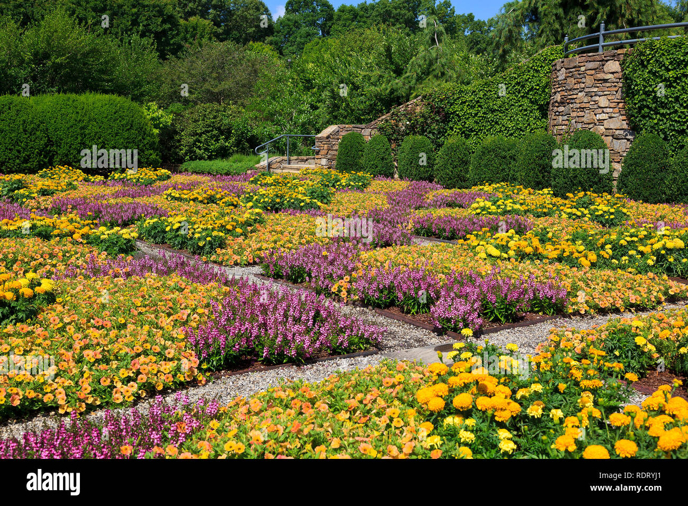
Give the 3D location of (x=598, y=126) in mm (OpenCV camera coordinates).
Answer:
(6420, -3180, 13836)

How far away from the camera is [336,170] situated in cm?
1998

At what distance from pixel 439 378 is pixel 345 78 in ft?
75.1

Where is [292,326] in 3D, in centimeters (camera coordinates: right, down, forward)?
(-44, 63, 470)

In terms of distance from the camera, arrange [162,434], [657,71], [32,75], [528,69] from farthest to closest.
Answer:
[32,75] > [528,69] > [657,71] > [162,434]

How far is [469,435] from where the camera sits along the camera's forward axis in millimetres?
2539

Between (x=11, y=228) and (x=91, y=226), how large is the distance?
1.10m

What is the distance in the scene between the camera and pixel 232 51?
33.4m

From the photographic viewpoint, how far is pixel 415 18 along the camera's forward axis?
5838cm

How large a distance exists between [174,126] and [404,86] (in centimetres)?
1084

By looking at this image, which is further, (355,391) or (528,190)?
(528,190)

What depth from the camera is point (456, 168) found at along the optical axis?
52.6ft

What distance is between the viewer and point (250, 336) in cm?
457

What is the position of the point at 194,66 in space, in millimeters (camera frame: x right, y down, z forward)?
(-8312, -10342, 30531)

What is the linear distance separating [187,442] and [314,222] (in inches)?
265

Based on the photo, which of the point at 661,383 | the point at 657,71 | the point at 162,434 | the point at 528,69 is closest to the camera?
the point at 162,434

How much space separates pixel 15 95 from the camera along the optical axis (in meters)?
20.2

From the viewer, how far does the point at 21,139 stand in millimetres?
18703

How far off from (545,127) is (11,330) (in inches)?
594

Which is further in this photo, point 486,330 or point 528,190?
point 528,190

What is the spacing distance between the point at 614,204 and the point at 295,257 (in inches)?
277

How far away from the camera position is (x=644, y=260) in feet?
24.1

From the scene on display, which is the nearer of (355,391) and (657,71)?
(355,391)
